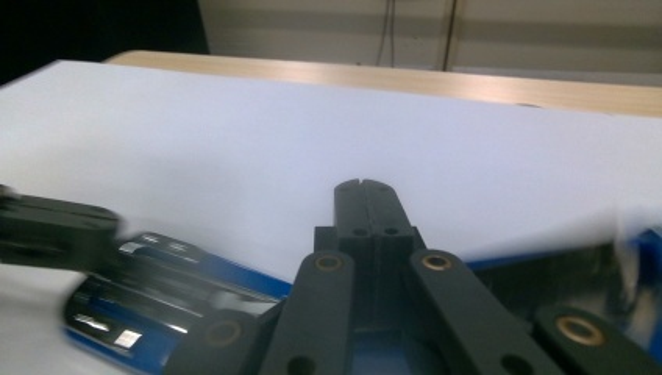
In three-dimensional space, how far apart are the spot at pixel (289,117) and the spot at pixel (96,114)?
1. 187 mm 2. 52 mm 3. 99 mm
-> 1.
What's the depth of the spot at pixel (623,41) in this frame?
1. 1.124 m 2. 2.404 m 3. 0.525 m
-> 1.
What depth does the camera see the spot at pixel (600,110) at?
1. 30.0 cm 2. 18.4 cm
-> 1.
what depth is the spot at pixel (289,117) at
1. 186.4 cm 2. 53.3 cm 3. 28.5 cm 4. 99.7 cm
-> 3.
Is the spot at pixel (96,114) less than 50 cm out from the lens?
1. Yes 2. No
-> 1.
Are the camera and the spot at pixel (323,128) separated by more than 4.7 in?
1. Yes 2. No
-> 1.
